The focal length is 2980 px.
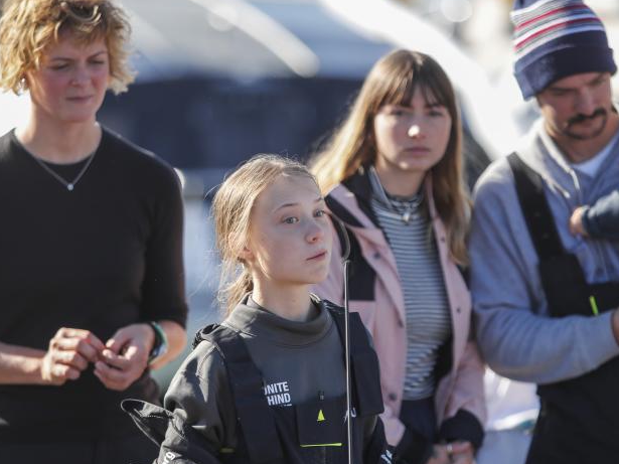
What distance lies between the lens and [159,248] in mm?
7558

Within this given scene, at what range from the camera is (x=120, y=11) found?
7475 mm

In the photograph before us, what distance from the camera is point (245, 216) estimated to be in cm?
615

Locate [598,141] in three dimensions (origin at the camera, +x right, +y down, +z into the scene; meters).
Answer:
(0.75, -0.23, 7.71)

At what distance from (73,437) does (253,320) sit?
1.29 metres

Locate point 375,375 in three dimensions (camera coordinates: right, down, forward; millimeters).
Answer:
(137, 297, 6149)

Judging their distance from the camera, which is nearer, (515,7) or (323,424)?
(323,424)

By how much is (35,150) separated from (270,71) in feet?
41.2

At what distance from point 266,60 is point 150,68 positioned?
1409 mm

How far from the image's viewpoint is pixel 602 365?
7378mm

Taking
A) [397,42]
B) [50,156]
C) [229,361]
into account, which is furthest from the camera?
[397,42]

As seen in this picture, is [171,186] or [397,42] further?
[397,42]

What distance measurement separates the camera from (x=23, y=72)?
7.24m

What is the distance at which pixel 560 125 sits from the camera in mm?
7616

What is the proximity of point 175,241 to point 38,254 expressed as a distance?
2.02 ft

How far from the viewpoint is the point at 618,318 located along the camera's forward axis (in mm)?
7219

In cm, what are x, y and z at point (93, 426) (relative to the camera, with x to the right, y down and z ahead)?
(-53, 47, 724)

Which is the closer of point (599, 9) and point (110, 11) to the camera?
point (110, 11)

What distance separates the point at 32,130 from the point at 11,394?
646 mm

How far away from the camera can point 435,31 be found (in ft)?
70.6

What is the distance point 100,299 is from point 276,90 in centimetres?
1247

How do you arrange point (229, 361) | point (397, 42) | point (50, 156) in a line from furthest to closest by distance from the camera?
1. point (397, 42)
2. point (50, 156)
3. point (229, 361)

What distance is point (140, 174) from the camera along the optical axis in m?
7.44
